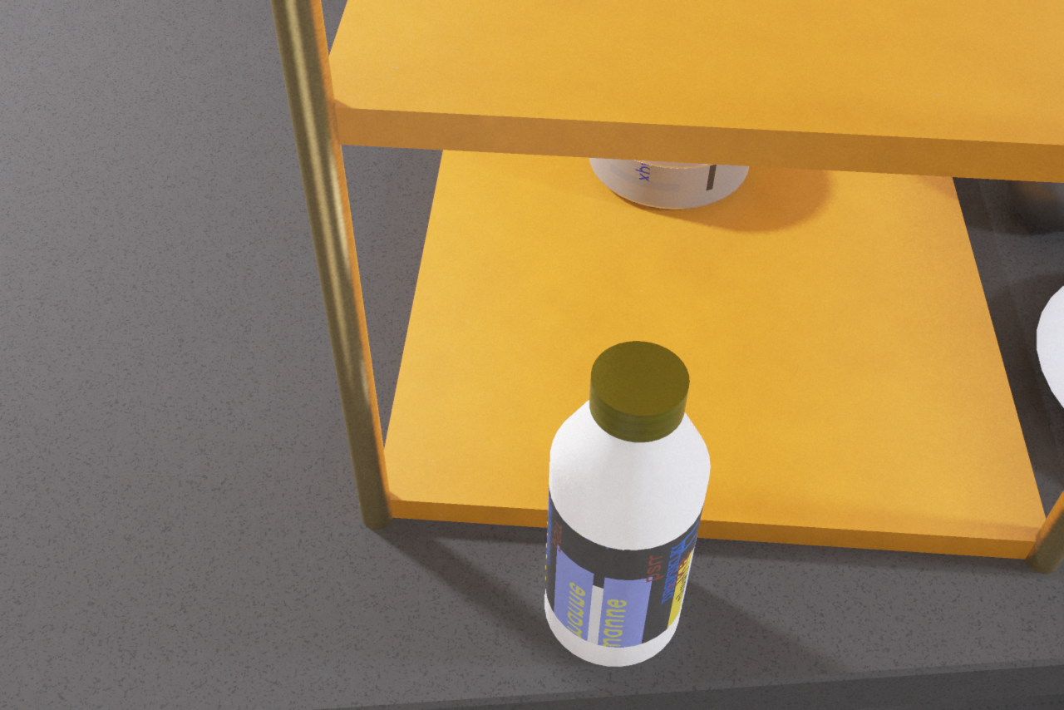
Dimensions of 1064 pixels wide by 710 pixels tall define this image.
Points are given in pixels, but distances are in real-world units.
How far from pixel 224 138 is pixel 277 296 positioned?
0.438 feet

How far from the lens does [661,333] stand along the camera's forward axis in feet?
1.730

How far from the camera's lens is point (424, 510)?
0.468 meters

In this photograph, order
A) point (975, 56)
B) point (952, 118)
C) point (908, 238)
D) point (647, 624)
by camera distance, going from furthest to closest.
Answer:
point (908, 238) > point (647, 624) > point (975, 56) > point (952, 118)

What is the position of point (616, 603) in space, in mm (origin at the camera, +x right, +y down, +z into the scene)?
(29, 86, 395)

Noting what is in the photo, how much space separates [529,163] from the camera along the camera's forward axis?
609 millimetres

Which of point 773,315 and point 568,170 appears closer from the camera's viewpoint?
point 773,315

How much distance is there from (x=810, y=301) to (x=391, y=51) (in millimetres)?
274

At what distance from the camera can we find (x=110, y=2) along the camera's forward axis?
2.409ft

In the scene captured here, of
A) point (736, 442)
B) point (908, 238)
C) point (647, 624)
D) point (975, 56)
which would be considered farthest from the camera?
point (908, 238)

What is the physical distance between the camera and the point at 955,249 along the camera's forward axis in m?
0.568

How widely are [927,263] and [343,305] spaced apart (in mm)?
318

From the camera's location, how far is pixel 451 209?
0.584 m

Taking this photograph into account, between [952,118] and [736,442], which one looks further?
[736,442]

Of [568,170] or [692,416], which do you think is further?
[568,170]

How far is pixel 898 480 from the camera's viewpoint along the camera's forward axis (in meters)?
0.473

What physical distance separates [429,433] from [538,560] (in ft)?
0.238

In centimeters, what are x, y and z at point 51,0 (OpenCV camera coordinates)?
(-30.9, -22.8, 73.6)

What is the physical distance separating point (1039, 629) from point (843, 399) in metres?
0.121

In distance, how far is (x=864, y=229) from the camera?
57.7 cm

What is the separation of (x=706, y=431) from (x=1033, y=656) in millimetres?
152

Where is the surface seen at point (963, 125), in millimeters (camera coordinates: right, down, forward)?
(120, -64, 319)

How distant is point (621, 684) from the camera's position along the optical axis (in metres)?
0.425
